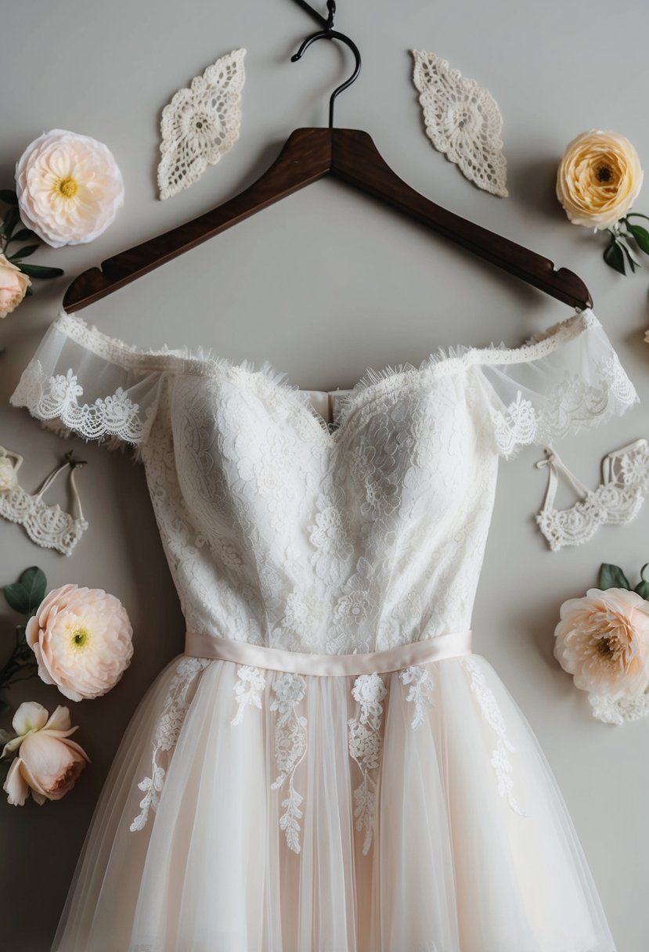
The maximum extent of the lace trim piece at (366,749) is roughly 0.141 m.
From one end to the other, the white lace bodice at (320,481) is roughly 0.505 m.
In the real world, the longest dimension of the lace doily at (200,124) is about 0.151 m.
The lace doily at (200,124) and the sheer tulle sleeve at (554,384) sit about 0.395 m from each other.
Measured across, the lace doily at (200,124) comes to 0.069 m.
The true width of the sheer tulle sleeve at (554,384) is 0.116 m.
